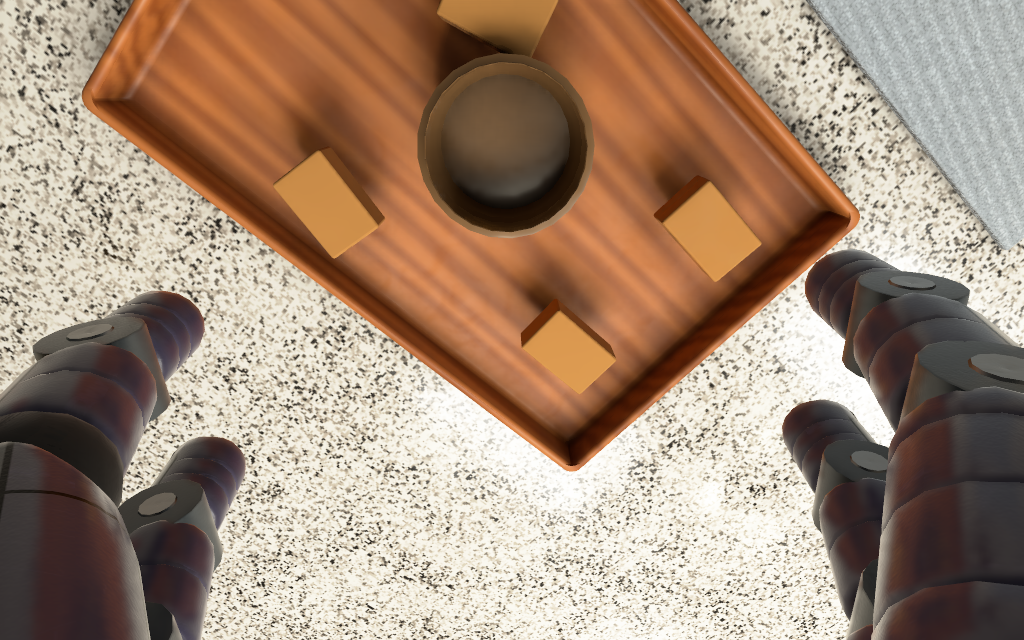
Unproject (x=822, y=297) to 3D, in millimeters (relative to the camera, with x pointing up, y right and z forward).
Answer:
(5, 75, 134)

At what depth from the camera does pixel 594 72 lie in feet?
1.260

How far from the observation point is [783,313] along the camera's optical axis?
1.522ft

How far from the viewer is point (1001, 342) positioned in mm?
88

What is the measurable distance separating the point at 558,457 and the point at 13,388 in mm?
410

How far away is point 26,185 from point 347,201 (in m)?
0.265

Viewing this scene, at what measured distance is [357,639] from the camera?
60.4cm

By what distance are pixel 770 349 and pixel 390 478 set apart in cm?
36.2

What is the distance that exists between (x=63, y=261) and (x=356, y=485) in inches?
11.92

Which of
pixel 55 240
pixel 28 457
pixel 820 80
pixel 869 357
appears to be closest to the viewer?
pixel 28 457

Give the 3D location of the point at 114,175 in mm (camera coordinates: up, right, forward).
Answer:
(108, -297, 413)

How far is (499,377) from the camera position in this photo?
47.4cm

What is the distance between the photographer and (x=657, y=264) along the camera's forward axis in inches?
17.23

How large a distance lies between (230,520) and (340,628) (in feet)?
0.570

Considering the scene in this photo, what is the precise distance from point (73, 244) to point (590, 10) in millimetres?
426

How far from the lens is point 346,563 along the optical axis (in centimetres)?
56.2

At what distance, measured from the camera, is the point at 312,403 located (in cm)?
49.0

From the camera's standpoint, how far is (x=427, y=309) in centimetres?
44.9

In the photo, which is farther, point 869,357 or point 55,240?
point 55,240

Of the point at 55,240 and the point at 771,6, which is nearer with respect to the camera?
the point at 771,6

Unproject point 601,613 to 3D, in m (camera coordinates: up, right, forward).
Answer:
(-0.315, 0.096, 0.594)

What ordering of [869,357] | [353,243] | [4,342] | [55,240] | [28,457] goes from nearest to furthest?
1. [28,457]
2. [869,357]
3. [353,243]
4. [55,240]
5. [4,342]

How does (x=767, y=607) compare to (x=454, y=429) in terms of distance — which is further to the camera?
(x=767, y=607)
